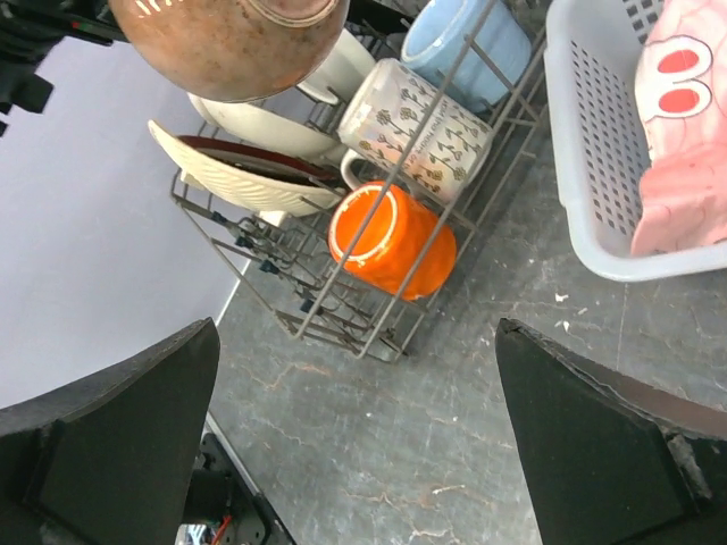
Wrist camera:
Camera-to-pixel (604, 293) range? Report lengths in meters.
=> Roughly 0.391 metres
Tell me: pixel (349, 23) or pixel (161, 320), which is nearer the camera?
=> Pixel (349, 23)
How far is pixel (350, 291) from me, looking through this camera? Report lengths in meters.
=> Roughly 0.596 metres
